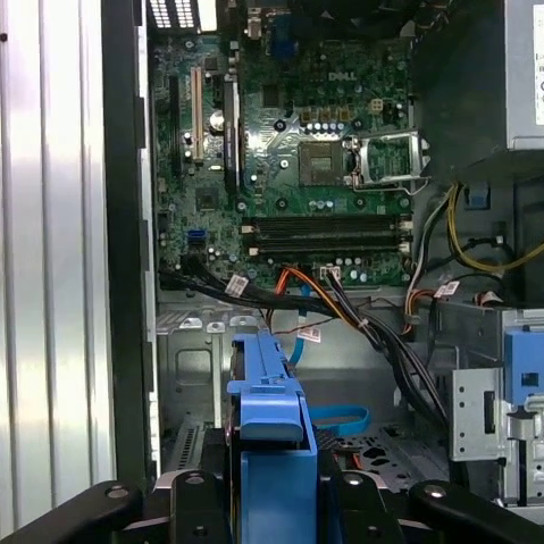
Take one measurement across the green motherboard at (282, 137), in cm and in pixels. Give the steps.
Physical span ≈ 19.7 cm
Edge pixels: (282, 59), (282, 264)
Span in the image = 264 - 59 = 205 px
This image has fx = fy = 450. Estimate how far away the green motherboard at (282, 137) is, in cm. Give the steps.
Depth = focal length × physical span / span in the image = 450 × 19.7 / 205 = 43.2 cm
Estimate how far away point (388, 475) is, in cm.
36.6
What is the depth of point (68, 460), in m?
0.455
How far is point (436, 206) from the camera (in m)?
0.442
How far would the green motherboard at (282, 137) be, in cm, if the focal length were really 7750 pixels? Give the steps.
Depth = focal length × physical span / span in the image = 7750 × 19.7 / 205 = 744.8 cm
